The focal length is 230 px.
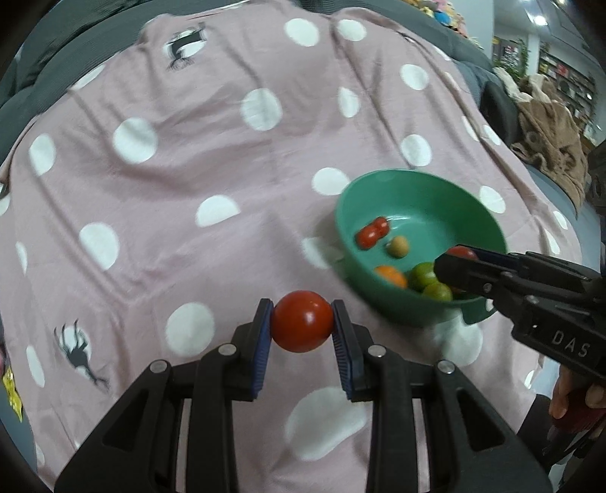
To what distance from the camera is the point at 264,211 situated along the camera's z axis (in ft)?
1.045

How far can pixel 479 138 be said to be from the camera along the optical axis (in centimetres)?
37.8

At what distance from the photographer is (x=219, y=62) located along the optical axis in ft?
0.814

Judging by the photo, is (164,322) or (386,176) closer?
(164,322)

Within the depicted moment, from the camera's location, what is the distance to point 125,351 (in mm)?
208

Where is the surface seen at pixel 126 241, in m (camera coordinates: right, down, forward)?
(-0.252, -0.010, 0.261)

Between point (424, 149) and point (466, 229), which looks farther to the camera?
point (424, 149)

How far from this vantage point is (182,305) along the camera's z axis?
262 mm

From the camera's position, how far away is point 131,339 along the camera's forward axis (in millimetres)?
225

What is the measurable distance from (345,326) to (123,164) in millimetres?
346

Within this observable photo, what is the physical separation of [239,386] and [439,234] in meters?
0.328

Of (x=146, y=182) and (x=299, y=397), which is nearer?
(x=299, y=397)

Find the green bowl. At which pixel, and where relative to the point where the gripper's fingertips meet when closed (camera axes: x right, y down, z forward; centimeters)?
[420,190], offset (16.8, -11.8, 16.3)

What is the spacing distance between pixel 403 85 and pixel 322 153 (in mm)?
254

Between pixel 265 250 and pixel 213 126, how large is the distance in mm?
200

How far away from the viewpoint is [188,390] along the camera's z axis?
0.061 m

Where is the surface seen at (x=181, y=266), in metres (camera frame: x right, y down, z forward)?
(-0.165, 0.024, 0.284)

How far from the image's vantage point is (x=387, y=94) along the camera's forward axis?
388 millimetres
